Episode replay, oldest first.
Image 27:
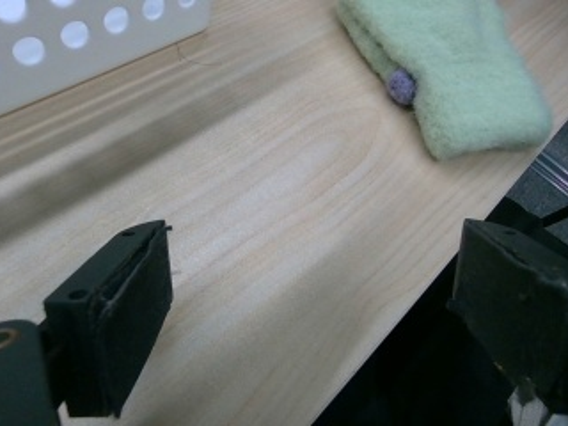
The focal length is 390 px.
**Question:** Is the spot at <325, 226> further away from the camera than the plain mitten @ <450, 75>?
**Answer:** no

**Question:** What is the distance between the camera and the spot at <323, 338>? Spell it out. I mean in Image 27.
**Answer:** five inches

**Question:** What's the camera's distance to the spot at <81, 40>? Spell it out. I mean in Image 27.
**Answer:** five inches

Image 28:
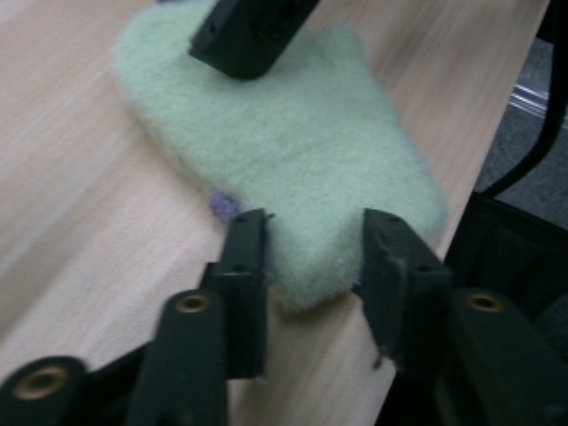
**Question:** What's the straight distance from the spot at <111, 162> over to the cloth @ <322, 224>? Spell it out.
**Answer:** three inches

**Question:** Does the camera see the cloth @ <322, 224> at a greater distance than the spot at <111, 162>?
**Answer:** no

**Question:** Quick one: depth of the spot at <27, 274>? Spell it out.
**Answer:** four inches

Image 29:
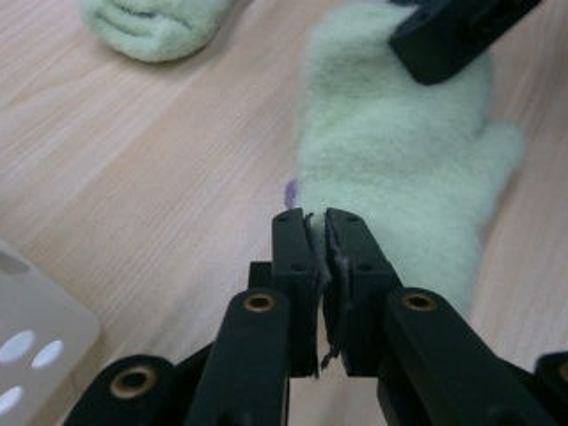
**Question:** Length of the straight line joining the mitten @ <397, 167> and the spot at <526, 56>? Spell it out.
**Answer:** six inches

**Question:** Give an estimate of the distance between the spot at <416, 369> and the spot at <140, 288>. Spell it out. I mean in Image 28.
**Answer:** three inches

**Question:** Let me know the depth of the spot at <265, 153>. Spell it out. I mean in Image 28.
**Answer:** five inches

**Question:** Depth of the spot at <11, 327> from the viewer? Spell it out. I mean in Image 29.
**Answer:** four inches

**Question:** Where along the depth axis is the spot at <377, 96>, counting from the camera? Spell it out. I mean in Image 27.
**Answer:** seven inches

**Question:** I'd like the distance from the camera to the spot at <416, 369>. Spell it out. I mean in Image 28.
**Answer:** three inches

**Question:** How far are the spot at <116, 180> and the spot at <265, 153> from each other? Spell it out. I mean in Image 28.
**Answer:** two inches

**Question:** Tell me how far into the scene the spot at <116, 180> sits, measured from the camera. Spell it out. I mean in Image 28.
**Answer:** five inches

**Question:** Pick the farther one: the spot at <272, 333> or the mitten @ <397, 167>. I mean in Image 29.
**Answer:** the mitten @ <397, 167>

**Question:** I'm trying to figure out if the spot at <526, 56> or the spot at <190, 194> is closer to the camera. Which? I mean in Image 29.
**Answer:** the spot at <190, 194>

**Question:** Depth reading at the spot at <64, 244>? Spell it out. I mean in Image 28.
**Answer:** five inches

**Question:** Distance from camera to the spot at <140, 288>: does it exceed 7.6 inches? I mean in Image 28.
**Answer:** no

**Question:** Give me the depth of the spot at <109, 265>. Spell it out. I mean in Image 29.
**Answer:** six inches

